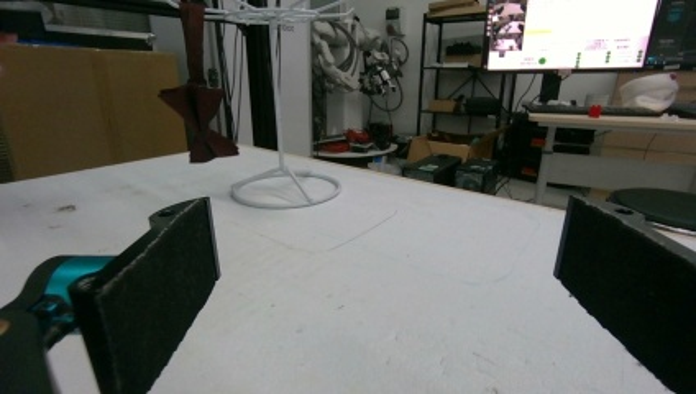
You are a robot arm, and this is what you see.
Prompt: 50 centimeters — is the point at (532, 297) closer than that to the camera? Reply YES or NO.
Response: YES

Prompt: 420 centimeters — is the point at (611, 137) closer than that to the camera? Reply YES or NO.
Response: YES

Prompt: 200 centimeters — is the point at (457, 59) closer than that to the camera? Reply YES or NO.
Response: NO

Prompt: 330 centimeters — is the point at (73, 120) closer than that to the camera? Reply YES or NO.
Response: YES

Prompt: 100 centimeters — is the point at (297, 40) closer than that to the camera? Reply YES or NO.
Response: NO

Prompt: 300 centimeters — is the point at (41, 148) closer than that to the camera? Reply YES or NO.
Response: YES

